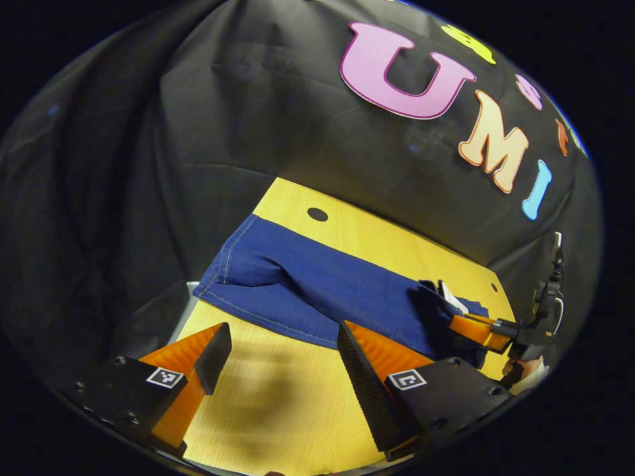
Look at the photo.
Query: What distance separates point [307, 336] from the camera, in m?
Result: 0.268 meters
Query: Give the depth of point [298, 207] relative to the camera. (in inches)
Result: 20.8 inches
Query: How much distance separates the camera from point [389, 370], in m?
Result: 0.079 meters
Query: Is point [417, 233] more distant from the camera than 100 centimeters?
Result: Nope
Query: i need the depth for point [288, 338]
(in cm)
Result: 25.9 centimeters
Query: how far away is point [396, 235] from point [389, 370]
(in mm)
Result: 593 millimeters
